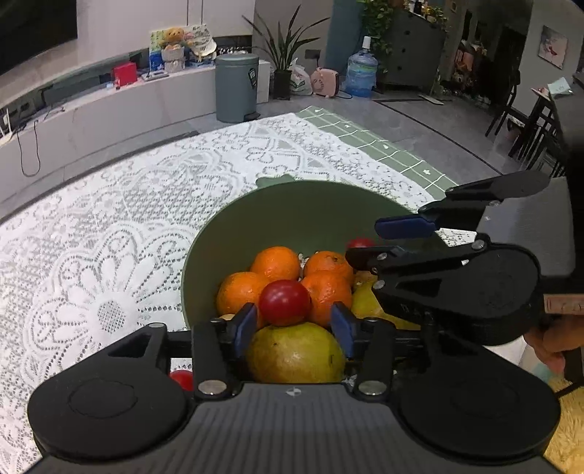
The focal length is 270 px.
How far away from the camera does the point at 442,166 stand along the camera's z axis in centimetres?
139.7

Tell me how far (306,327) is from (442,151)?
182.4cm

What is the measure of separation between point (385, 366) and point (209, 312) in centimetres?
13.3

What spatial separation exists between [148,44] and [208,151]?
4.915 ft

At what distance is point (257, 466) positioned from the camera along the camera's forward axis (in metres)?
0.037

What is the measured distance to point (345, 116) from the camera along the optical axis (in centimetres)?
170.7

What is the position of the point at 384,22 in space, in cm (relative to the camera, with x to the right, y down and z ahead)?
(84.4, -204.1, 178.7)

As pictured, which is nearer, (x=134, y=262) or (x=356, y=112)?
(x=134, y=262)

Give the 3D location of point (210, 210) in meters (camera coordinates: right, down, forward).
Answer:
(-0.098, -0.040, 0.314)

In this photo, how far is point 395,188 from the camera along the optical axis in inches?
15.22

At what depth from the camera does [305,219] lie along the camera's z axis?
0.808 ft

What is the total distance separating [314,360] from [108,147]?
63.63 inches

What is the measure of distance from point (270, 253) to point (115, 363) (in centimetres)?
16.3

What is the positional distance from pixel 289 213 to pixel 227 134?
0.306 m

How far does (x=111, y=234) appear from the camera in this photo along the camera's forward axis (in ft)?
0.900

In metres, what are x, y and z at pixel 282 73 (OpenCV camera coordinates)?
(-0.074, -1.216, 1.674)

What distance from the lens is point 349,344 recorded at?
10.0cm

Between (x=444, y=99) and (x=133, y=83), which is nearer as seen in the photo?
(x=133, y=83)

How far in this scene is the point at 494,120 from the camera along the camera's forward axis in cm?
214.5

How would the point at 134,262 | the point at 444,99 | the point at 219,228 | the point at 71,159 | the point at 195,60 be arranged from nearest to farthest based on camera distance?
the point at 219,228 → the point at 134,262 → the point at 71,159 → the point at 195,60 → the point at 444,99

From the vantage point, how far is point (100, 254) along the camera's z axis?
25.3cm

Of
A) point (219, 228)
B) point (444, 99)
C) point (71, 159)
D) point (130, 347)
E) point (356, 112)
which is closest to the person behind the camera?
point (130, 347)

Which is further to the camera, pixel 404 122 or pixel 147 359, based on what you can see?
pixel 404 122
